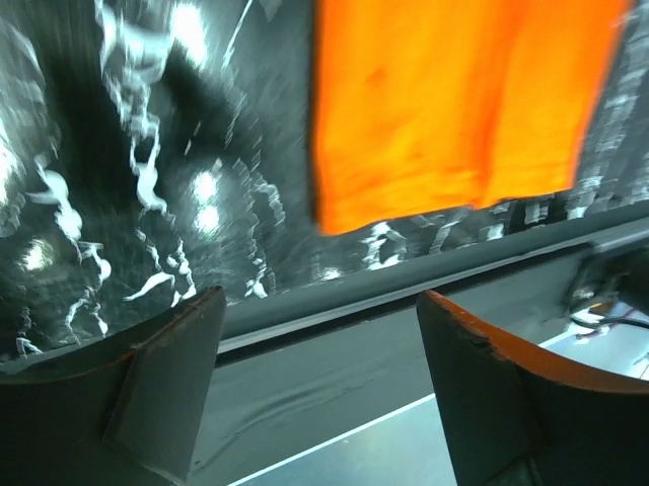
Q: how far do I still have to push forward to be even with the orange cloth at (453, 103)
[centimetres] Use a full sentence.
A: The forward distance from the fingertips along the approach axis to the orange cloth at (453, 103) is 11.4cm.
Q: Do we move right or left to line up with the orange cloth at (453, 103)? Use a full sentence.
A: For alignment with the orange cloth at (453, 103), the direction of travel is right.
